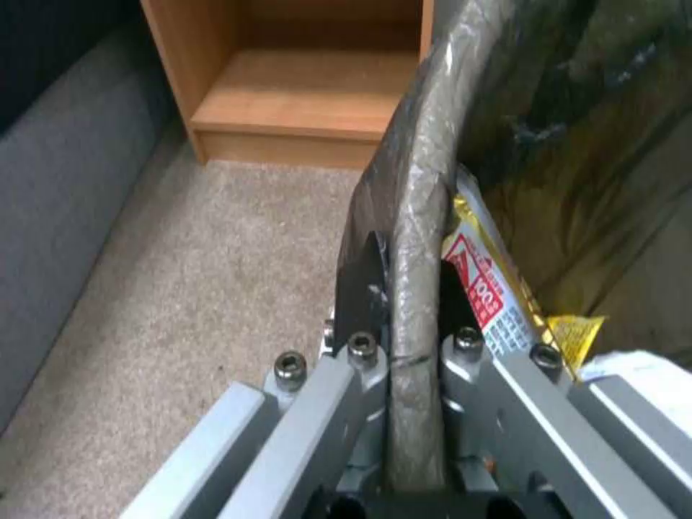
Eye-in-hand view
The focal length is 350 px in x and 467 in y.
please estimate depth for the point at (277,291)
Write numbers in words.
forty-six centimetres
How much distance lies between the point at (298,42) and the point at (575,236), point to point? Write numbers in words.
fifty-nine centimetres
How far does the camera sit from the point at (575,236)? Write numbers in words.
twenty-three centimetres
Camera-wise, the point at (298,42) or the point at (231,283), which is closer?
the point at (231,283)
What distance is the point at (36,330) from the camera at? Write numbers in words.
forty-one centimetres
